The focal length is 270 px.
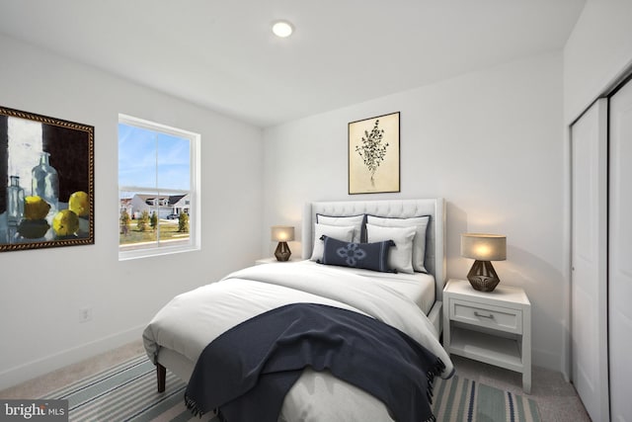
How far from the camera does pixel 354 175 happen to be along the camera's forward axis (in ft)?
10.6

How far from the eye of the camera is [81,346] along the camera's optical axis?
2312 millimetres

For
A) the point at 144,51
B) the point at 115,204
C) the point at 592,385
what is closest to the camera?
the point at 592,385

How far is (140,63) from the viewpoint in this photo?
2.32 m

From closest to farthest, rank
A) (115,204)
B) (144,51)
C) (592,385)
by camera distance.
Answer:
(592,385) < (144,51) < (115,204)

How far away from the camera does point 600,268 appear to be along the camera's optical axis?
1.53m

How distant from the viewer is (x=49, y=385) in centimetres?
196

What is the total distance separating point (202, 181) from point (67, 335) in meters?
1.89

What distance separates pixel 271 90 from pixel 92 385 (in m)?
2.92

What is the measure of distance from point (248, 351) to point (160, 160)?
2.61 metres

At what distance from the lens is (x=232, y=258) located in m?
3.70

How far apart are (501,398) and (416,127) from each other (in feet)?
7.73

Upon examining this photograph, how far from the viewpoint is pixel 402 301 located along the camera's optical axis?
1.68 m

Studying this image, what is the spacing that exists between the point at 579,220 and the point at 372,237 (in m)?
1.51

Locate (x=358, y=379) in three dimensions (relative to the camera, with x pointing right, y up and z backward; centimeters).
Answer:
(17, -66, -106)

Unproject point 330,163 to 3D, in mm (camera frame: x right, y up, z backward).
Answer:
(183, 607, -3453)

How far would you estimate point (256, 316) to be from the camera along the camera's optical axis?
5.00ft

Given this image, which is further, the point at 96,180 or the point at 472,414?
the point at 96,180

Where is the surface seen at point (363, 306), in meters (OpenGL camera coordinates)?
(0.29, -0.58, -1.62)

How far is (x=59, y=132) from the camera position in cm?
221

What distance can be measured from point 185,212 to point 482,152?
10.7ft

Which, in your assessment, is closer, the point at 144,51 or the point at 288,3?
the point at 288,3

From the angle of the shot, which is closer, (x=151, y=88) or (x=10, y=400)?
(x=10, y=400)
